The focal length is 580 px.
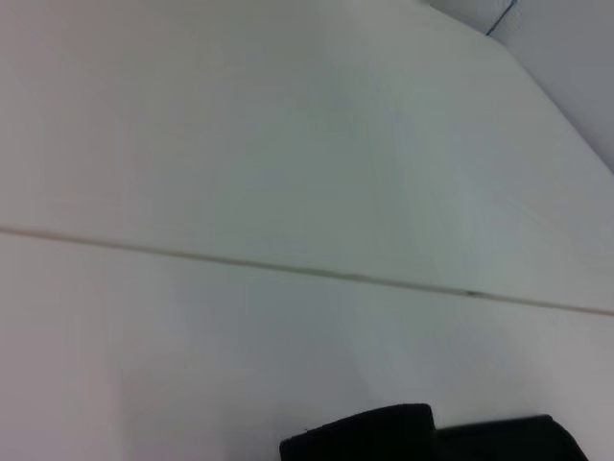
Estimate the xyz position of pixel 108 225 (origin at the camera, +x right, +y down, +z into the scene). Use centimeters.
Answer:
(-9.1, -0.4, 27.9)

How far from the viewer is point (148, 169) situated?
1.042 feet

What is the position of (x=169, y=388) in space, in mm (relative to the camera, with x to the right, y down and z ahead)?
(-54, 64, 241)

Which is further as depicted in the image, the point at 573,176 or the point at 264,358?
the point at 573,176

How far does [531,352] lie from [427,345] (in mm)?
100

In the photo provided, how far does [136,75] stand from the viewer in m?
0.37

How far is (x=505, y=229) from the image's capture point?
0.51 metres

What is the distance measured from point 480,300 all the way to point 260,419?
8.43 inches

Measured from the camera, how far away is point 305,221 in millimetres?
361

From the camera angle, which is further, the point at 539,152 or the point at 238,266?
the point at 539,152

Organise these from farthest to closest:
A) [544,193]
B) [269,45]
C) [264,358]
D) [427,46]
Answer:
1. [427,46]
2. [544,193]
3. [269,45]
4. [264,358]

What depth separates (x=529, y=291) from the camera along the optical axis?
456mm

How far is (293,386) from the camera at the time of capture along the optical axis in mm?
275

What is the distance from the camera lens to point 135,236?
0.28 m

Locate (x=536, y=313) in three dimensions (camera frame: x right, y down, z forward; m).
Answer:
(0.177, 0.060, 0.441)

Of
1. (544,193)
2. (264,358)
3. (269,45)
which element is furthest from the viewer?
(544,193)

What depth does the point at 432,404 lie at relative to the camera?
12.47 inches

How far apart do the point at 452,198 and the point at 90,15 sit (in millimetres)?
305

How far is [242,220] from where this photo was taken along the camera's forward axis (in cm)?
33.1

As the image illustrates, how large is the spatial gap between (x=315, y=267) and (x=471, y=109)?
40.7 centimetres

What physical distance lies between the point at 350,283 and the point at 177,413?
0.14 meters

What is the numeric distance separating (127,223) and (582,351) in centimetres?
34.7

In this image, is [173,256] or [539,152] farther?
[539,152]
